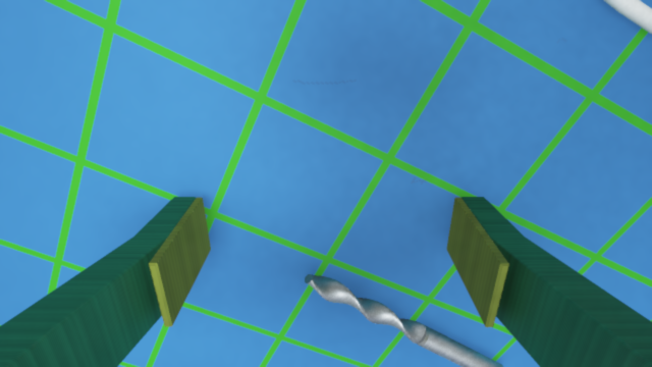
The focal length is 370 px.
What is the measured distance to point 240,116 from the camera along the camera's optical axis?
11.3cm

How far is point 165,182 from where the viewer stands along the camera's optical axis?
4.84 inches

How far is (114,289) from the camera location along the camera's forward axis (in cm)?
8.4

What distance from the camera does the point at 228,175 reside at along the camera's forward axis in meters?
0.12

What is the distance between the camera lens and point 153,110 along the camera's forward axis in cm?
11.2

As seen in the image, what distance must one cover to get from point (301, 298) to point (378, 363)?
0.05 metres

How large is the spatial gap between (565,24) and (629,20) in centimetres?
1.7

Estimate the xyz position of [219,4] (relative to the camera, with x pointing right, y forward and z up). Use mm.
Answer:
(-29, 100, 49)

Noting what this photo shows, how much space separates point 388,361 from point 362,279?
0.156 ft

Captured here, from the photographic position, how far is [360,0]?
0.10 m

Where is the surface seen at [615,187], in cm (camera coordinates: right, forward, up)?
(9.9, 12.4, -0.1)

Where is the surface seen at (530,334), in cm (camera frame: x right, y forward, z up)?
(4.9, 8.9, -3.7)

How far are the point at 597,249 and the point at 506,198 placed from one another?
44 millimetres

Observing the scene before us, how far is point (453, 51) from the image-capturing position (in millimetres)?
105

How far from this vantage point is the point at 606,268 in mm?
140

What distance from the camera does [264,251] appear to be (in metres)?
0.14
